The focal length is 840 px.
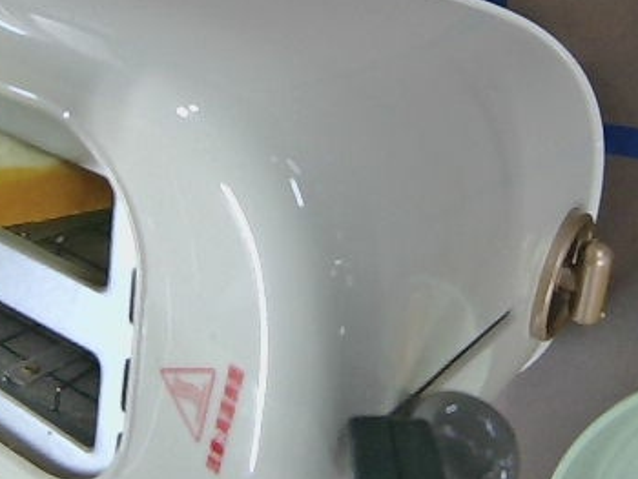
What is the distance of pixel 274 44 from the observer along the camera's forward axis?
172 mm

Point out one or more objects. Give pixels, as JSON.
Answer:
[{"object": "clear lever knob", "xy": [473, 441]}]

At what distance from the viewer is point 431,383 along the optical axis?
181 millimetres

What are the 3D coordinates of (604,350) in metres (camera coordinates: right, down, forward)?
(0.100, 0.039, 0.298)

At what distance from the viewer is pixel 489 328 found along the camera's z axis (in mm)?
207

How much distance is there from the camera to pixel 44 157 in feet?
0.599

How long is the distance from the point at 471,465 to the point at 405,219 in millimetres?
47

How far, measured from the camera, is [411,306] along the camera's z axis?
16.7cm

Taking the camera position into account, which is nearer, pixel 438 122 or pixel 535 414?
pixel 438 122

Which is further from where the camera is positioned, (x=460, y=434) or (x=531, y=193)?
(x=531, y=193)

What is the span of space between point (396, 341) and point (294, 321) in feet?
0.082

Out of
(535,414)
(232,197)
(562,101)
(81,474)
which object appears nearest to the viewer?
(232,197)

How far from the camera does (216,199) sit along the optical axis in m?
0.151

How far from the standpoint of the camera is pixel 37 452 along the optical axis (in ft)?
0.694

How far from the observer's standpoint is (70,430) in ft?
0.676

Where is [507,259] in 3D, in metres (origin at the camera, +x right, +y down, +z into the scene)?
(0.046, 0.005, 0.206)

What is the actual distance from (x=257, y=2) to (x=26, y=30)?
2.13 inches
